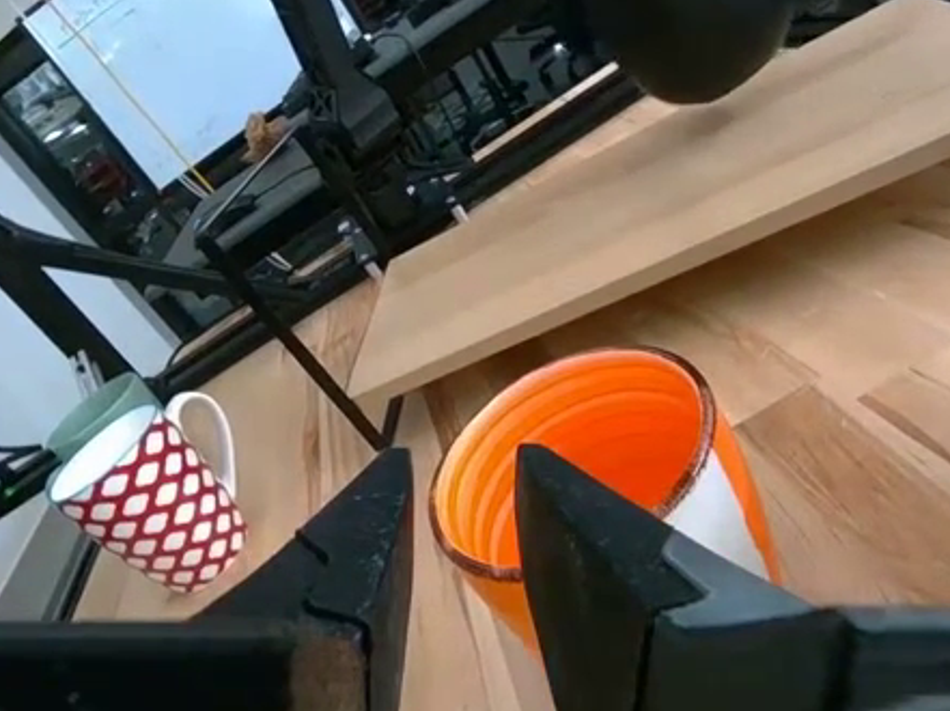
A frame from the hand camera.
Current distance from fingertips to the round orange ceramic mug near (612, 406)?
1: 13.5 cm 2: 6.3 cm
1
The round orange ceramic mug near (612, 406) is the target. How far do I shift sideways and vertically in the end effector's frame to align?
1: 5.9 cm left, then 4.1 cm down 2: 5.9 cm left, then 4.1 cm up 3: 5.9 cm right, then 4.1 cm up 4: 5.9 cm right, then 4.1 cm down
4
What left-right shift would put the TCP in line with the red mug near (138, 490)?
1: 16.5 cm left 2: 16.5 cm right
1
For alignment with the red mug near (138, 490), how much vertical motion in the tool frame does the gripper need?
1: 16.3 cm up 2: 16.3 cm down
2
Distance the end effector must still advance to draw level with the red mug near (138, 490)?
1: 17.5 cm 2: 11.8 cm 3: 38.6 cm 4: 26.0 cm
4
